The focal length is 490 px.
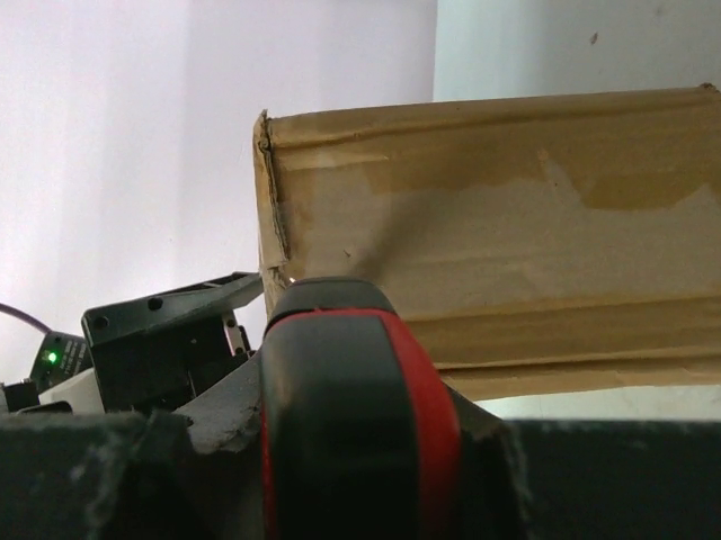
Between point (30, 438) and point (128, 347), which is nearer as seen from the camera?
point (30, 438)

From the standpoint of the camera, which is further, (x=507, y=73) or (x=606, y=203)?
(x=507, y=73)

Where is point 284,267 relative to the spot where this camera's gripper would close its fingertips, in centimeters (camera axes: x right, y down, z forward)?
(-2.2, -1.9, 4.5)

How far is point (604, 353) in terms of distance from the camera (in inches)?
7.90

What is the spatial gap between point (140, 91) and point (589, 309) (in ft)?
2.88

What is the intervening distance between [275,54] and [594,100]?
78.9 centimetres

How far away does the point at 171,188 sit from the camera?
85.4 cm

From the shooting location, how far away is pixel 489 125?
20.6 cm

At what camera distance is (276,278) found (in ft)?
0.65

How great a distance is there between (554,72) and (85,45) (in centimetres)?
80.8

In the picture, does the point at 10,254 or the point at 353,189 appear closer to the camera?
the point at 353,189

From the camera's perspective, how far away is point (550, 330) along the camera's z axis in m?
0.20

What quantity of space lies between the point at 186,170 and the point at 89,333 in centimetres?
64.5

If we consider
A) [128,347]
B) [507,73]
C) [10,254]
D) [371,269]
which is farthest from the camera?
[10,254]

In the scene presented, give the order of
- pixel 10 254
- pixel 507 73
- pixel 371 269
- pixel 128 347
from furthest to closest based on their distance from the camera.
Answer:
pixel 10 254 → pixel 507 73 → pixel 128 347 → pixel 371 269

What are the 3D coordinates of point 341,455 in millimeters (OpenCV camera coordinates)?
(-3, 25, 64)

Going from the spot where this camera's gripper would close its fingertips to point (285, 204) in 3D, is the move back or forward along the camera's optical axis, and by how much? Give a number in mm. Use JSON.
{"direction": "forward", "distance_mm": 46}

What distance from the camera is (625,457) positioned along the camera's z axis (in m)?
0.04

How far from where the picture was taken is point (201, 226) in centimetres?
86.0

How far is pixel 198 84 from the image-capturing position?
86.1 cm

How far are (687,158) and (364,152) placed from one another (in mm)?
134

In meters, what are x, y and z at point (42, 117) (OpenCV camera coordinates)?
(-0.566, -0.272, 0.824)

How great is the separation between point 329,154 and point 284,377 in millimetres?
138

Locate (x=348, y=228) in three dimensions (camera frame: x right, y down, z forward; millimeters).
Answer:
(-5, -17, 197)

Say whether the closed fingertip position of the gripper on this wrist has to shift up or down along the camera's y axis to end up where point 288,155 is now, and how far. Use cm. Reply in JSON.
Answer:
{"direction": "up", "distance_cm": 6.4}

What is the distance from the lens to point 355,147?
0.20 meters

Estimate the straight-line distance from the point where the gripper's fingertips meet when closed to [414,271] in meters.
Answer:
0.06
